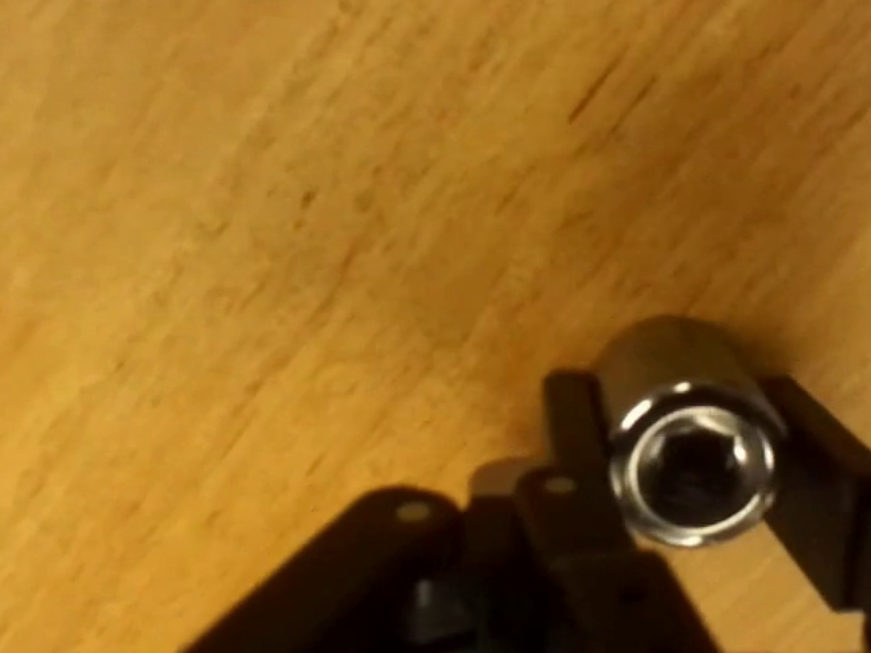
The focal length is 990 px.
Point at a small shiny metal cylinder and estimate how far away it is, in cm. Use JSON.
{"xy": [695, 425], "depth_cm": 14.3}
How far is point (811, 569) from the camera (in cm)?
10.6
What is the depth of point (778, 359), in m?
0.169
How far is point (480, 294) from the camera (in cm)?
16.7
